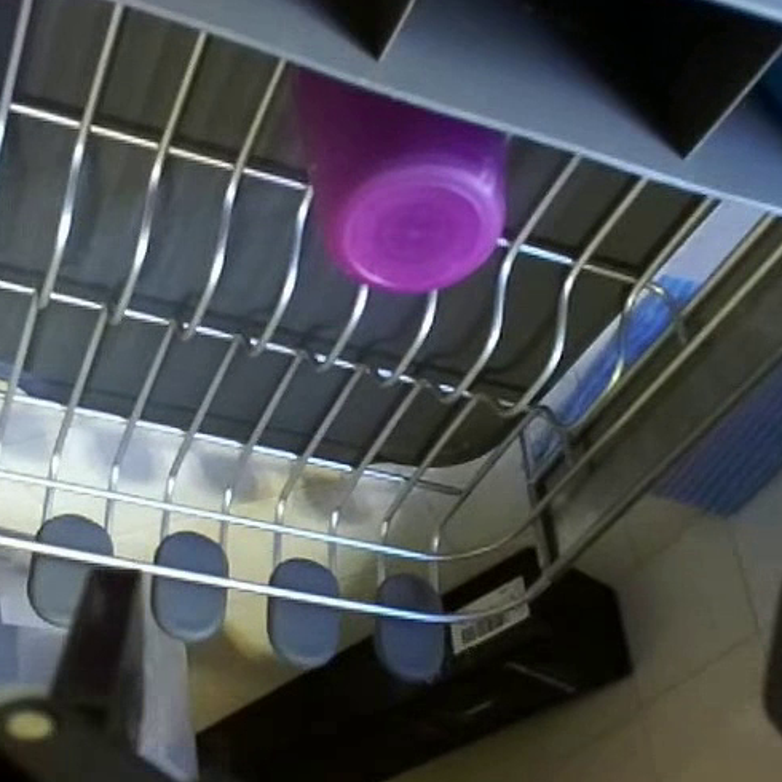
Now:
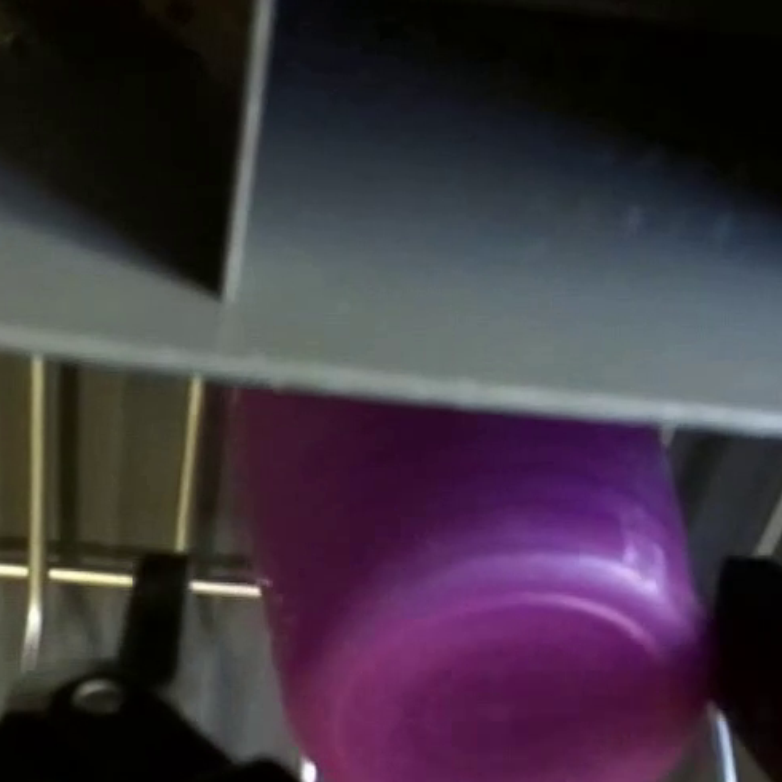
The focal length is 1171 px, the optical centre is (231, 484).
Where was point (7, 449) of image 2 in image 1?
[162, 74]
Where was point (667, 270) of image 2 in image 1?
[522, 71]
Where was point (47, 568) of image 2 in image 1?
[168, 147]
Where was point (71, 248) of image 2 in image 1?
[326, 25]
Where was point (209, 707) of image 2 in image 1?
[227, 246]
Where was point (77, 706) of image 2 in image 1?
on the gripper
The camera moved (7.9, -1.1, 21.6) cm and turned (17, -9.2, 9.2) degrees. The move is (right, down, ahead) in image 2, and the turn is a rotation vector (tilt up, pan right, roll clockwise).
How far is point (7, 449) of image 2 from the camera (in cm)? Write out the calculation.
Same point in image 1: (162, 74)
Lens distortion: small
With the camera's turn undone = (162, 74) rotated by (-17, 9.2, -9.2) degrees = (315, 437)
Parallax in x = 315 - 7 = 308 px
Pixels from centre = 315 - 231 = 84 px
Depth = (focal length · move right - pixels from centre · move ahead) / parallax = (1171 · 7.9 - 84 · 21.6) / 308 = (9250.9 - 1814.4) / 308 = 7436.5 / 308 = 24.1 cm
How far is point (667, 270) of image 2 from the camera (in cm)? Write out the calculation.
Same point in image 1: (522, 71)
Lens distortion: small
With the camera's turn undone = (522, 71) rotated by (-17, 9.2, -9.2) degrees = (663, 368)
Parallax in y = 368 - 270 = 98 px
Pixels from centre = 368 - 484 = -116 px
Depth = (focal length · move down - pixels from centre · move ahead) / parallax = (1171 · (-1.1) - (-116) · 21.6) / 98 = (-1288.1 - (-2505.6)) / 98 = 1217.5 / 98 = 12.4 cm
